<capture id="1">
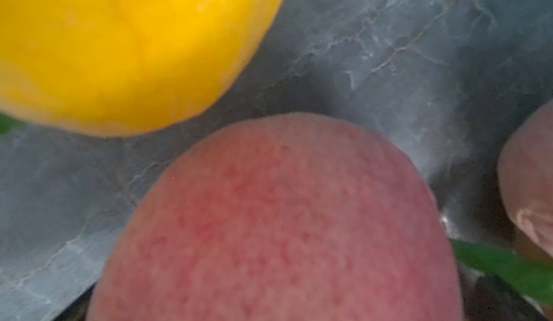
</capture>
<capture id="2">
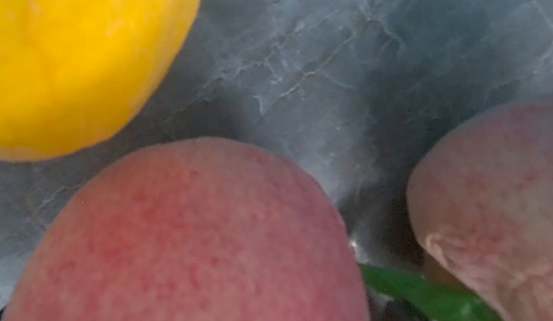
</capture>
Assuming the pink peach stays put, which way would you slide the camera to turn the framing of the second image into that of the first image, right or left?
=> Left
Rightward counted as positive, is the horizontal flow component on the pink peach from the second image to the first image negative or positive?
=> Positive
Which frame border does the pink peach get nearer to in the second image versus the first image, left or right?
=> Left
